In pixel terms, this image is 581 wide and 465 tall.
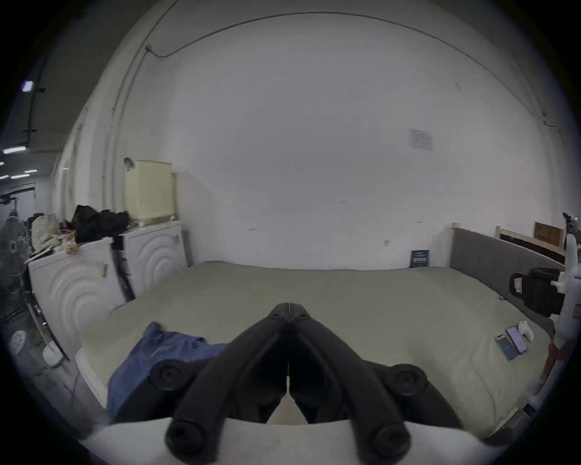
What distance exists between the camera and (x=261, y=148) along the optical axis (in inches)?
42.42

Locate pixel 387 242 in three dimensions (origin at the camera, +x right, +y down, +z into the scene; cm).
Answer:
(64.8, 5.9, 104.1)

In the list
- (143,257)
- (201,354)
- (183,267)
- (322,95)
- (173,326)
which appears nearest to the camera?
(201,354)

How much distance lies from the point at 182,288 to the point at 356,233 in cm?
108.5

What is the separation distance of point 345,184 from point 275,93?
842mm

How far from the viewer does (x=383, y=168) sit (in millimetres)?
955

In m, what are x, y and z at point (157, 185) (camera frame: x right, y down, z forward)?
(-0.973, -0.351, 0.981)

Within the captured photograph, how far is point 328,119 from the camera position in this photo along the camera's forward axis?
0.956 meters

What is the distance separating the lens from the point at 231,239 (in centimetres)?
126.4

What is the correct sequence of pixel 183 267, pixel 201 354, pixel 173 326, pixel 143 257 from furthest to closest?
pixel 183 267
pixel 143 257
pixel 173 326
pixel 201 354

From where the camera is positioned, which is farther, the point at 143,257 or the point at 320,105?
the point at 320,105

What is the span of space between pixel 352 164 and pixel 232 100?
3.439 ft

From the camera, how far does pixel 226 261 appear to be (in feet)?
4.313

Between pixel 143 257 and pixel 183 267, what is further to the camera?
pixel 183 267

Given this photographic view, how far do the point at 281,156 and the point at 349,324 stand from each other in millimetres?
1028

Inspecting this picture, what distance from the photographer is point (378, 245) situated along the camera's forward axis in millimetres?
1058

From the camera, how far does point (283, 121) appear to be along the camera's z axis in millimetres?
1012

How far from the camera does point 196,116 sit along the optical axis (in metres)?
1.106

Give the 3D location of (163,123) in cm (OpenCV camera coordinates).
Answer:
(-127.7, -110.7, 117.1)

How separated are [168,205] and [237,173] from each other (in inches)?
23.92

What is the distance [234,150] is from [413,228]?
54.41 inches

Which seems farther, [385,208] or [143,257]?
[385,208]

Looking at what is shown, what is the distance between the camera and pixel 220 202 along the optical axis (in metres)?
1.222
